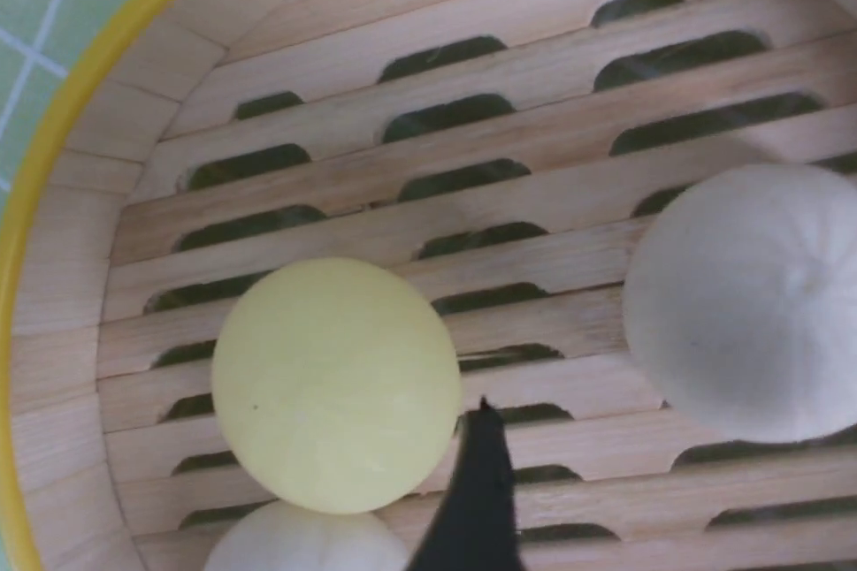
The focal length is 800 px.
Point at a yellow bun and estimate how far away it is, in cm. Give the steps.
Location: (335, 367)
Endpoints: (291, 501), (380, 269)
Size in the image = √((380 - 291)² + (501 - 269)²) = 248 px
Physical size ≈ 5.2 cm
Depth = focal length · physical size / size in the image = 800 · 5.2 / 248 = 16.8 cm
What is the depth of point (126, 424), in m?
0.211
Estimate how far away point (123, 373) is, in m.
0.210
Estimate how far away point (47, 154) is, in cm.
17.3
